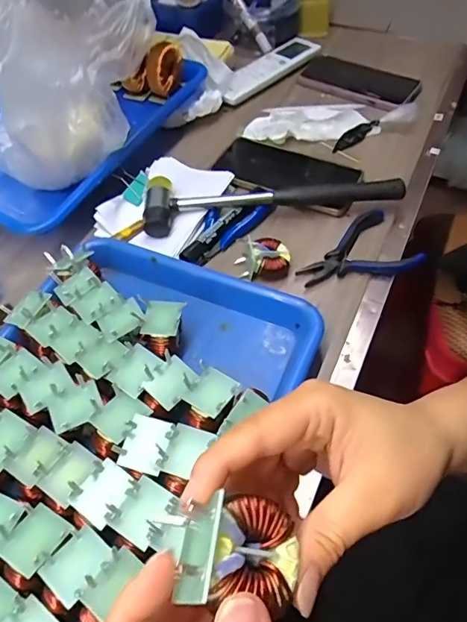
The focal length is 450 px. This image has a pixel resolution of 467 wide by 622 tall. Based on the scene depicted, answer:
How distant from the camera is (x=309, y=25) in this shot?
72.2 centimetres

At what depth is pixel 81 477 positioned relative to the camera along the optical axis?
0.966 feet

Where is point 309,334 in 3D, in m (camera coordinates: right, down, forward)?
(0.063, 0.020, 0.375)

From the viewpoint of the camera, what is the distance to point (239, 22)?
676mm

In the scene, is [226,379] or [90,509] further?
[226,379]

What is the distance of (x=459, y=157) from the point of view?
136.7 cm

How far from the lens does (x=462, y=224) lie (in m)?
0.764

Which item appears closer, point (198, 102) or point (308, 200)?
point (308, 200)

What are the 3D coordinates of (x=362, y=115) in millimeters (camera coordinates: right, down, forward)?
(163, -248, 570)

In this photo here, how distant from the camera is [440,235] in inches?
31.40

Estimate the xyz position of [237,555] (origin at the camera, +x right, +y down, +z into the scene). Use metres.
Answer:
(0.001, 0.087, 0.160)

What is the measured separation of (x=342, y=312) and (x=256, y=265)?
9.1cm

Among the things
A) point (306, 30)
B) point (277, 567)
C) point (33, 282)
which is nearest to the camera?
point (277, 567)

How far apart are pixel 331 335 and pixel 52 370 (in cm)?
23.2

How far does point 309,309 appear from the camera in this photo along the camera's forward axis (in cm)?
38.3

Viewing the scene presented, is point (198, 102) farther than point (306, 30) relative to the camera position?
No

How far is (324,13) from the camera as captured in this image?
2.257 ft

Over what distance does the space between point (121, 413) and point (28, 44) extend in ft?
0.974

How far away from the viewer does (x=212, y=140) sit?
58.6 cm

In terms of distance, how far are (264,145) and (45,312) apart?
330 millimetres

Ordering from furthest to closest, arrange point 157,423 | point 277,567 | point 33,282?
1. point 33,282
2. point 157,423
3. point 277,567

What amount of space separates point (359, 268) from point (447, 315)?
0.295 m

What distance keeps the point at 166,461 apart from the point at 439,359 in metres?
0.495
